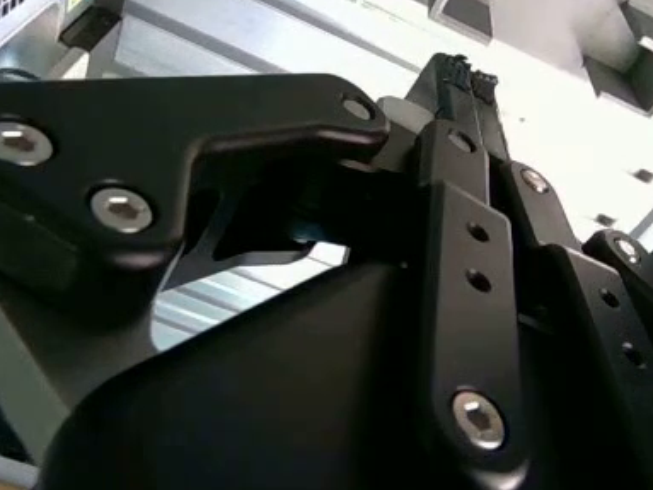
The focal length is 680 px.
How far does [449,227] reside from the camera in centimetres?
9.7

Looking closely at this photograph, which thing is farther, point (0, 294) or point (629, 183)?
point (629, 183)

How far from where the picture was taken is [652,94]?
0.320 meters

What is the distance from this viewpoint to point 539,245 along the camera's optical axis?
4.48 inches

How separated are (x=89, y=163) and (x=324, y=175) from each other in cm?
4.4

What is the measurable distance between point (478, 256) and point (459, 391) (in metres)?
0.027

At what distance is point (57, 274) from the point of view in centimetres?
7.5

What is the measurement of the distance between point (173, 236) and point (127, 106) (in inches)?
0.93

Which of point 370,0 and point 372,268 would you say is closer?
point 372,268

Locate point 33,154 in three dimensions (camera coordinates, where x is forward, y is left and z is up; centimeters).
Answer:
(7.8, 3.2, 1.0)

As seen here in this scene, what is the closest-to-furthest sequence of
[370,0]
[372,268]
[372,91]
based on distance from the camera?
[372,268]
[370,0]
[372,91]

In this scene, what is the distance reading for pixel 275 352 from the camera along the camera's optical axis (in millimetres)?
76

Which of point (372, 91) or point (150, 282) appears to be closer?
point (150, 282)

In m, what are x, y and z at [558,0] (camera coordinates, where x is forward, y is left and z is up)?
(0.328, -0.117, 0.123)

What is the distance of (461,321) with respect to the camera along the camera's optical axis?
0.081m

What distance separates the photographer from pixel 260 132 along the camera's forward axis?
101 mm

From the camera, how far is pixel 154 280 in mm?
78

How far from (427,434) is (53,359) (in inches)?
1.55

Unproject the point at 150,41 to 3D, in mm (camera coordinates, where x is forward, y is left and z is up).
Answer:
(381, 96, 112)

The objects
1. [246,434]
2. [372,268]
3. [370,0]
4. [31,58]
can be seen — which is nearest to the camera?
[246,434]

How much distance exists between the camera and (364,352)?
8.1cm

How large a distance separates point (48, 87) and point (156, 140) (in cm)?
1.4
